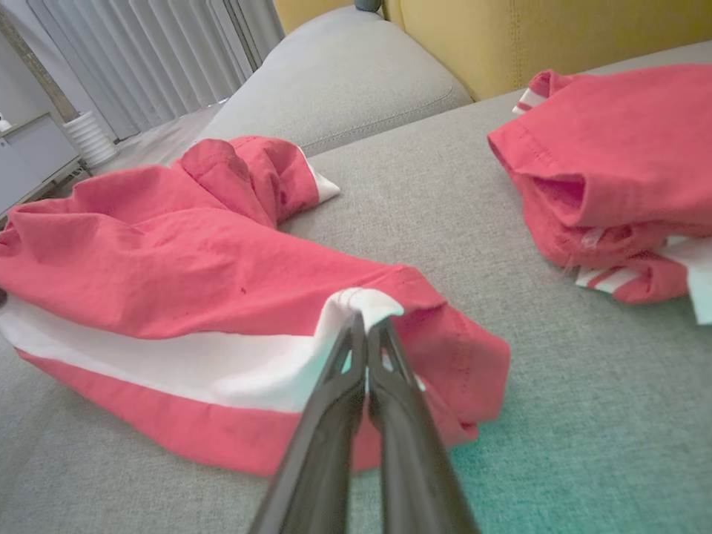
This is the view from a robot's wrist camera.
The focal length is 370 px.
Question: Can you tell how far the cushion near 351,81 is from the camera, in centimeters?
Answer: 66.9 cm

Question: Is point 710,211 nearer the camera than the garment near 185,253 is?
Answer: Yes

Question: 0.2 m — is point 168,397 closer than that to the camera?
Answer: Yes

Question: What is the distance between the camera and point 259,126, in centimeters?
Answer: 64.2 cm

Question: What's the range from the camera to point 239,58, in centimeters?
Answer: 331.9 cm

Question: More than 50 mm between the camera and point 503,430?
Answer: Yes

